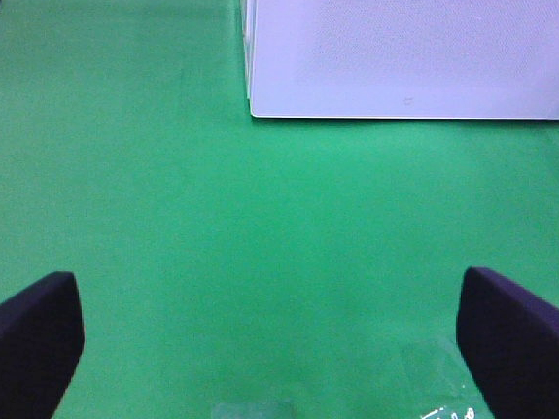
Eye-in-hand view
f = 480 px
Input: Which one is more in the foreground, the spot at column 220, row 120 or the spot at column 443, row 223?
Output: the spot at column 443, row 223
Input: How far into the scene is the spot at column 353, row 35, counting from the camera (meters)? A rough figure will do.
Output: 0.44 m
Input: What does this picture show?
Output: A robot gripper's two dark fingers are over a plain green surface, with a pale lavender box-like object at the top and some clear, shiny material at the bottom right.
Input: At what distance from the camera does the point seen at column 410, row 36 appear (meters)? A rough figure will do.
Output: 0.44 m
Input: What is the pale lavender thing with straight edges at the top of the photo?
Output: It is a plain, box-like object with a flat face.
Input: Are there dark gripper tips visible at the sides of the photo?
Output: Yes, on both sides.
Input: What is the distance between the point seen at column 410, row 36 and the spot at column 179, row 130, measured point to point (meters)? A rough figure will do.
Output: 0.25 m
